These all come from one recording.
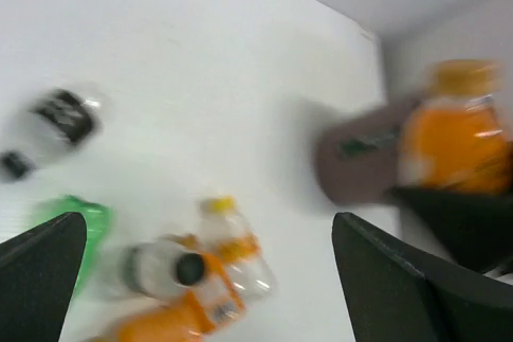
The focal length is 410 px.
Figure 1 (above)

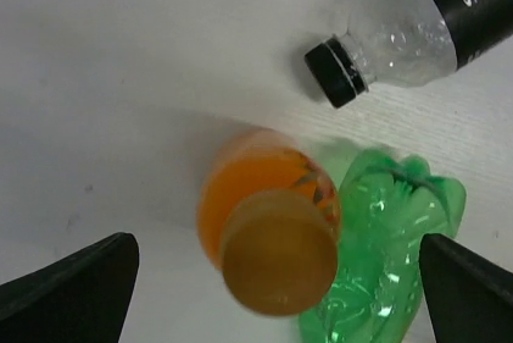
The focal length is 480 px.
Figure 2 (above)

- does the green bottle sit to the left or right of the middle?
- right
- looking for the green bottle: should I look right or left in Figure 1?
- left
